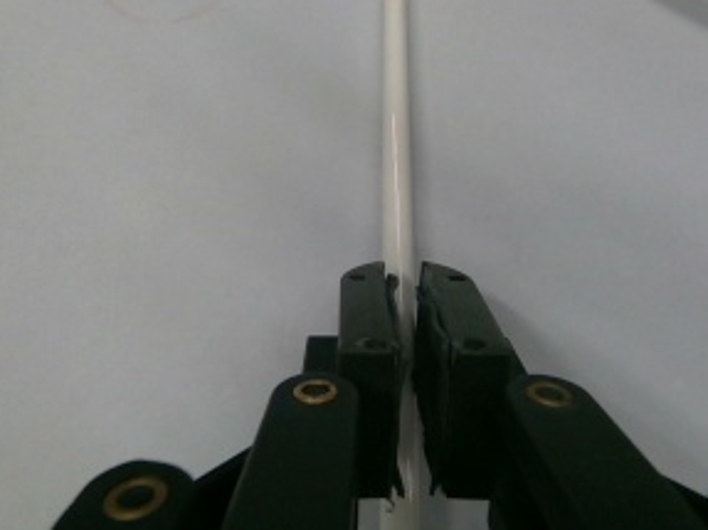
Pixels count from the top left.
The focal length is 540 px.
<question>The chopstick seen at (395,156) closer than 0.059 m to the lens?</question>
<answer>No</answer>
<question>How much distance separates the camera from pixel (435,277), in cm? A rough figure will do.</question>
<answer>Approximately 9 cm.</answer>
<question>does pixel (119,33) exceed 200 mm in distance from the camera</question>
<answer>No</answer>
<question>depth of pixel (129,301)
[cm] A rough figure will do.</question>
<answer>It's about 11 cm away.</answer>
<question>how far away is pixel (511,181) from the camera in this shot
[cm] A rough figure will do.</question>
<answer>Somewhere near 12 cm.</answer>
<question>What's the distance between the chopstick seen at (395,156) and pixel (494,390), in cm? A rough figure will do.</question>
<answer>They're about 7 cm apart.</answer>
